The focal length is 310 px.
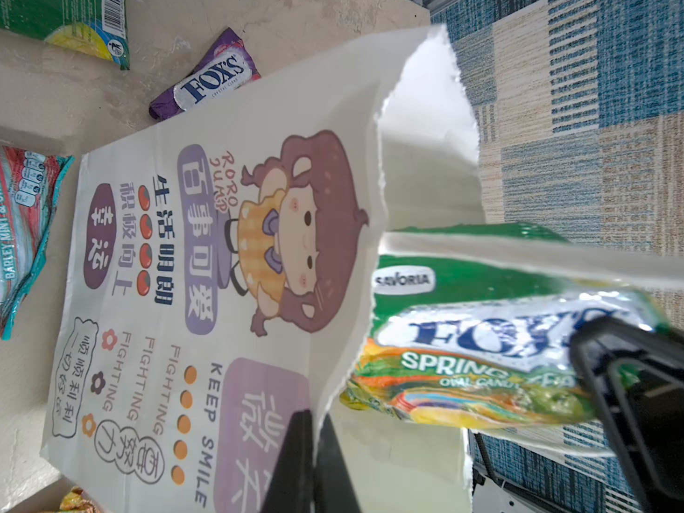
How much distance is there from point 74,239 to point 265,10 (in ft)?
1.060

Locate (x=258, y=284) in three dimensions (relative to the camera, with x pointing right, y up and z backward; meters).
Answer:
(-0.030, -0.009, -0.108)

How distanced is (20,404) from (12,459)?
0.039 metres

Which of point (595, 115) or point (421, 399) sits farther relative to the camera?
point (595, 115)

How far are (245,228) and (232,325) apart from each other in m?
0.034

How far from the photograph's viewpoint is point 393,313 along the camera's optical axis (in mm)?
107

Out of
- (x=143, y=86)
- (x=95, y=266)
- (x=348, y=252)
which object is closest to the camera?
(x=348, y=252)

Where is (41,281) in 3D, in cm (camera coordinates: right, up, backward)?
(-24.0, -1.9, -22.6)

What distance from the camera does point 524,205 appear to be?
25.24 inches

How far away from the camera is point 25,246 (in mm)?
201

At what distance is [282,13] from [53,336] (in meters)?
0.411

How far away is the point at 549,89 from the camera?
1.893ft

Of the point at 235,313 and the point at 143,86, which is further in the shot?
the point at 143,86

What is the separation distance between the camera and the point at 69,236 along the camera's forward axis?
0.781 ft

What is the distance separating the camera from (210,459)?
0.109 meters

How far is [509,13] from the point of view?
59.0 centimetres

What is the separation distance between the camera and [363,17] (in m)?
0.491

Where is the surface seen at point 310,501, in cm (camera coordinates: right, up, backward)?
(-0.7, -4.7, -6.5)

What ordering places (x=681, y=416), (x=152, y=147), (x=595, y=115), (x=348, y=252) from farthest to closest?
(x=595, y=115)
(x=152, y=147)
(x=681, y=416)
(x=348, y=252)

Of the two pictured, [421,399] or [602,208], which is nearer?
[421,399]

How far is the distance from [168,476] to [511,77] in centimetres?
73.5

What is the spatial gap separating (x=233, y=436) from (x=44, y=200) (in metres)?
0.231

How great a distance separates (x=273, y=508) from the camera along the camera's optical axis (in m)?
0.063
